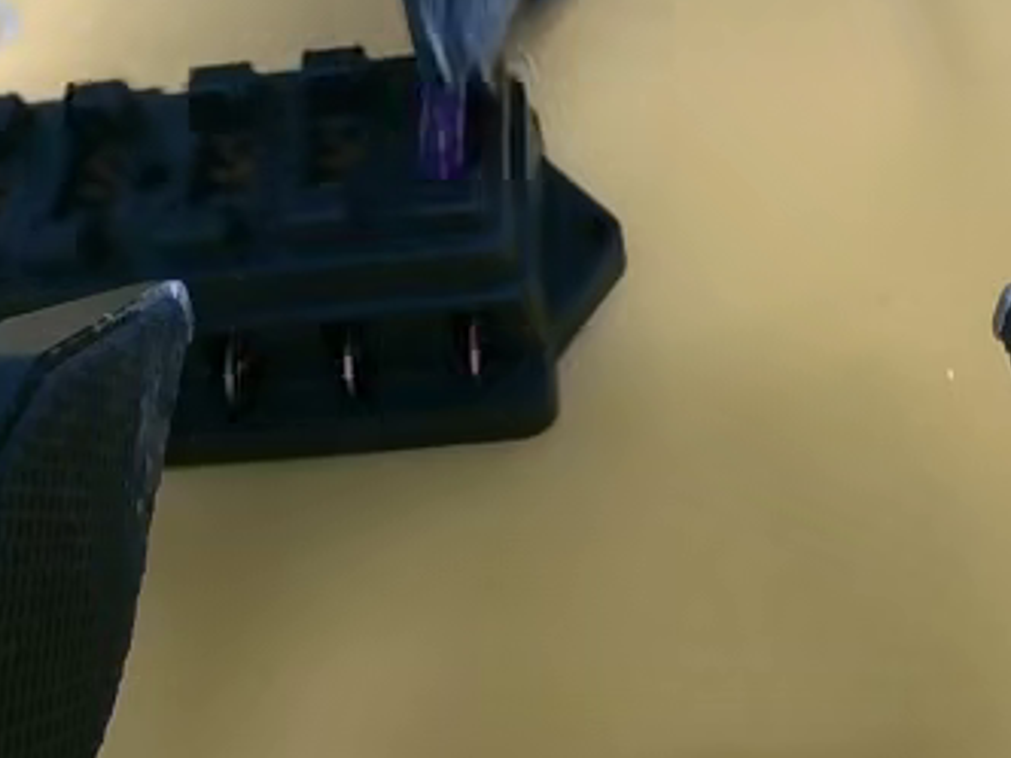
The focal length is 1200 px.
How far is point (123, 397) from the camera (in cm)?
8.8
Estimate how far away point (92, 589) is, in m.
0.081
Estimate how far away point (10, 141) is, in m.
0.161
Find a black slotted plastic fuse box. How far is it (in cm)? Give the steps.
Position in the image: (382, 305)
Opposite edges: (189, 81), (223, 460)
Apparent size = sqrt((223 - 189)**2 + (460 - 81)**2) = 381 px
True size ~ 4.9 cm
Distance from the camera = focal length * true size / apparent size = 1200 * 4.9 / 381 = 15.4 cm
